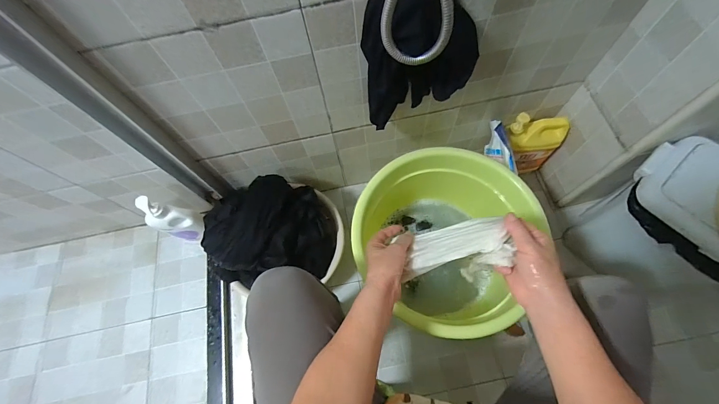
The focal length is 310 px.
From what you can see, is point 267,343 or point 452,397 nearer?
point 267,343

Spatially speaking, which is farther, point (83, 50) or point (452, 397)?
point (452, 397)

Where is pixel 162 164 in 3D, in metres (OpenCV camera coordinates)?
(-0.427, -0.081, 0.668)

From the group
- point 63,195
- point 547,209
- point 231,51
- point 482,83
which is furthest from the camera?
point 547,209

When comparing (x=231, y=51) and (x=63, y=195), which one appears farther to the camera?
(x=63, y=195)

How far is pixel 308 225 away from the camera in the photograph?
747mm

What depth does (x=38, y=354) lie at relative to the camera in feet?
2.81

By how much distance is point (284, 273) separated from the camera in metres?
0.43

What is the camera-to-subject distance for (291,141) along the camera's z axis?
2.371 ft

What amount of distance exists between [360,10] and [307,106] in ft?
0.70

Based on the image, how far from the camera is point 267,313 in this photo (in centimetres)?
40.9

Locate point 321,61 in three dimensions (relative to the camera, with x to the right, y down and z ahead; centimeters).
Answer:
(-6.7, -24.4, 53.5)

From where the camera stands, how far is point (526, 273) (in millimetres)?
383

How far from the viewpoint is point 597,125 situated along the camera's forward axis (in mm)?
715

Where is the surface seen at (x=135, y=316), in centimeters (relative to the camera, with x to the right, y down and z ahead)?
(-66.6, 34.2, 92.0)

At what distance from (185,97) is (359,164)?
46.5cm

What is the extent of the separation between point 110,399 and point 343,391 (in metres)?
0.85

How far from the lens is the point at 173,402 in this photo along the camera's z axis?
0.75 m

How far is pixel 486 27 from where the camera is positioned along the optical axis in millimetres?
539

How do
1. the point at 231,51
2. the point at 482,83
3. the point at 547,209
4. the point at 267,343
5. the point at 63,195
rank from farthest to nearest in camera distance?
1. the point at 547,209
2. the point at 63,195
3. the point at 482,83
4. the point at 231,51
5. the point at 267,343

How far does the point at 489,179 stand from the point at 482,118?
243 millimetres

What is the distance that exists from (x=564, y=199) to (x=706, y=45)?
1.572ft

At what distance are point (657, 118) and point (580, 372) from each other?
524mm
